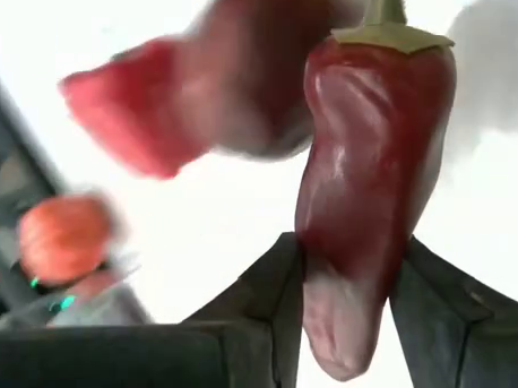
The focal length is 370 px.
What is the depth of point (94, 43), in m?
0.278
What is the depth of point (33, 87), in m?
0.356
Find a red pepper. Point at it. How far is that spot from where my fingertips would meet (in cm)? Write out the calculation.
Where the fingertips would meet: pixel (346, 251), depth ≈ 11.0 cm
Red pepper: pixel (380, 77), depth ≈ 6.9 cm
Forward = object depth − fingertip depth = 6.9 − 11.0 = -4.1 cm
Right of the fingertips ≈ 0.3 cm
Down from the fingertips ≈ -4.0 cm
Straight-line distance = √(forward² + right² + down²) = √((-4.1)² + 0.3² + (-4.0)²) = 5.7 cm
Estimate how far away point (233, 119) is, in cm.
13.1
